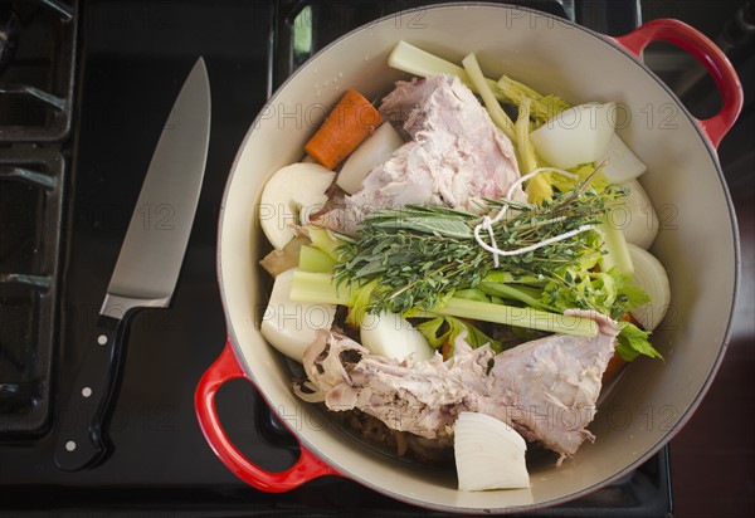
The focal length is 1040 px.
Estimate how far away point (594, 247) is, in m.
0.763
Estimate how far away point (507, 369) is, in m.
0.735
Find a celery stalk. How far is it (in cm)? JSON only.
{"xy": [449, 308], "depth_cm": 75.0}
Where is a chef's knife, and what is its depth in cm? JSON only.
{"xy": [142, 269], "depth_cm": 80.1}
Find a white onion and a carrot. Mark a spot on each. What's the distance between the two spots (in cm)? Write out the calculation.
White onion: pixel (293, 319), depth ~ 76.1 cm
Carrot: pixel (344, 130), depth ~ 80.7 cm
Offset in the image plane ~ 14.9 cm
Depth offset = 80.7 - 76.1 = 4.6 cm
Straight-line distance = sqrt(offset in the image plane**2 + depth offset**2) = sqrt(14.9**2 + 4.6**2) = 15.6 cm
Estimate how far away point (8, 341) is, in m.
0.819
